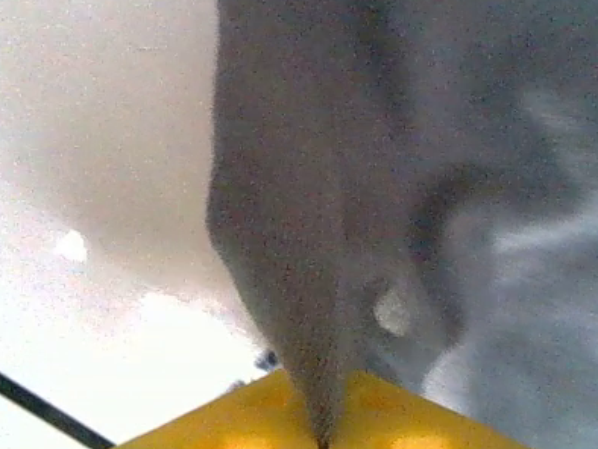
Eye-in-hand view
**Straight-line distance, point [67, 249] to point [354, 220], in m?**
0.051 m

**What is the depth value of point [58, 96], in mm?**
96 mm

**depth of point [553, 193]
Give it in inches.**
4.4 in

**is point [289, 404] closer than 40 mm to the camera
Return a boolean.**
false

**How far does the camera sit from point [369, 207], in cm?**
10.8 cm

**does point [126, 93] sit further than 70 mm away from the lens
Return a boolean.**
true

